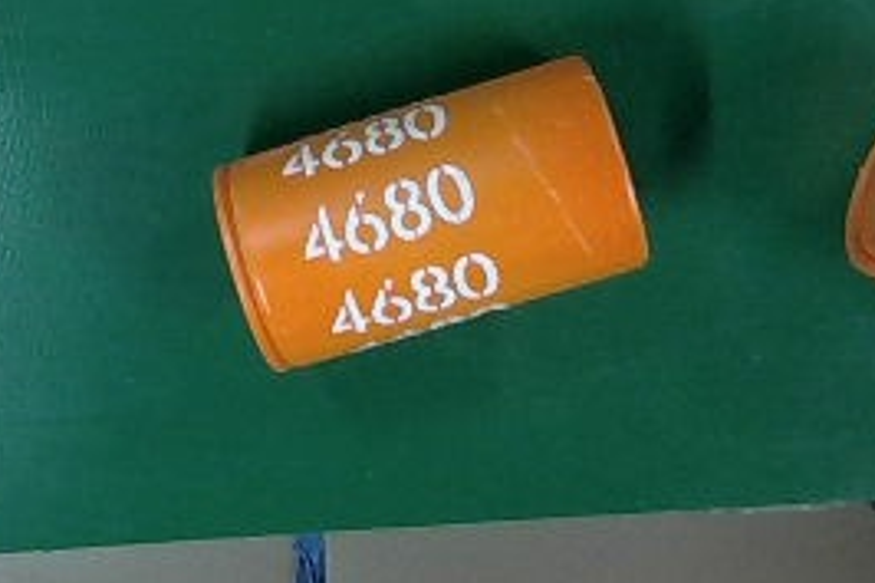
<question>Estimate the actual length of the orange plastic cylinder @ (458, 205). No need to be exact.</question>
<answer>3 in</answer>
